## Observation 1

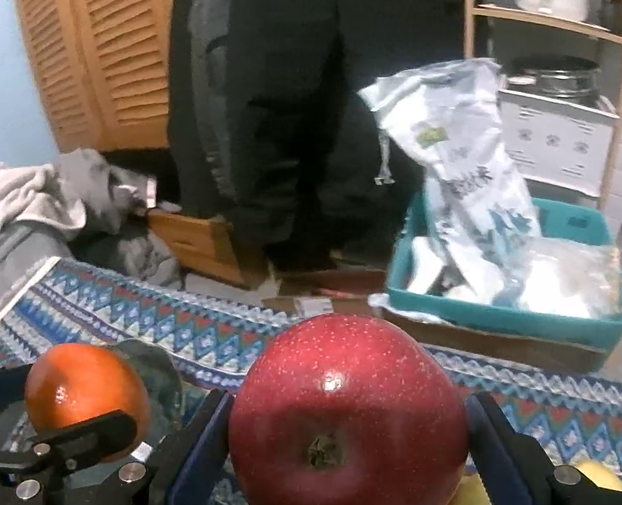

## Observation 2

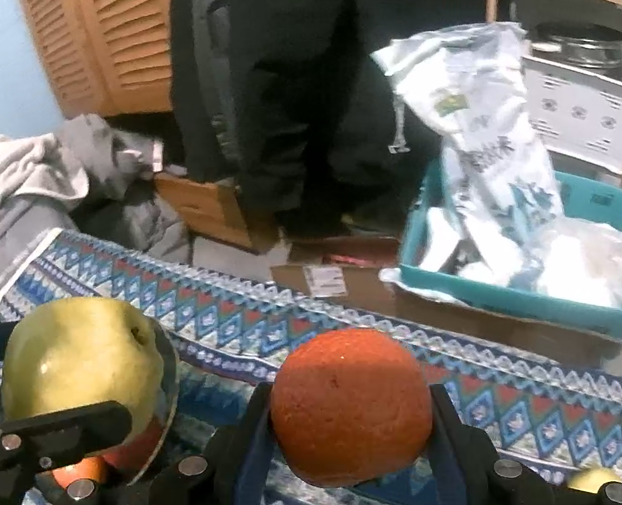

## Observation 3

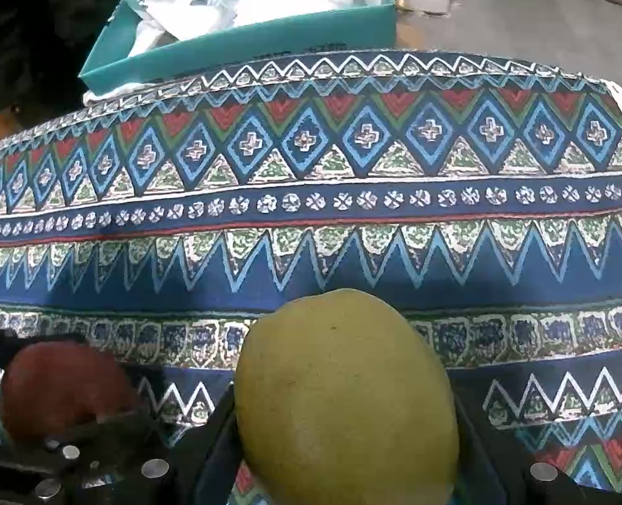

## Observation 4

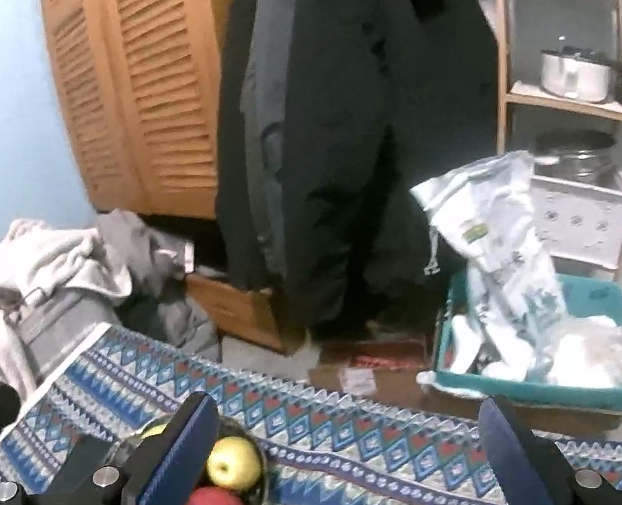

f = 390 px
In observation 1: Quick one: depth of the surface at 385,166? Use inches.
approximately 20.4 in

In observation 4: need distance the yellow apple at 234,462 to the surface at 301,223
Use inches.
approximately 14.9 in

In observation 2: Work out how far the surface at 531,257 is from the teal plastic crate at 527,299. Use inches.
approximately 2.8 in

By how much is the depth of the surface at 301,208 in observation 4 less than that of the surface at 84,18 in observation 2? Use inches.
4.2 in

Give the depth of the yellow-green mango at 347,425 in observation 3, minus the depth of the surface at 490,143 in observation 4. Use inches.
-22.5 in

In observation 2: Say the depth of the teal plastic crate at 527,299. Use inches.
approximately 16.0 in

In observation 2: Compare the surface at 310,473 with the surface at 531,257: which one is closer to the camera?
the surface at 310,473

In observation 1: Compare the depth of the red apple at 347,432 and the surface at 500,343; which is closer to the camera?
the red apple at 347,432

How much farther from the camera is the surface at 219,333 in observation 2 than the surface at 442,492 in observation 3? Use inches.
13.4 in

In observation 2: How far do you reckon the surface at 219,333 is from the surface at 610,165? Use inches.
approximately 26.0 in

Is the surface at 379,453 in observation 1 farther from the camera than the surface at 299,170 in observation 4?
no

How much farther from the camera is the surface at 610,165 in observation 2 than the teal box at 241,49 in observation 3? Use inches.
6.2 in

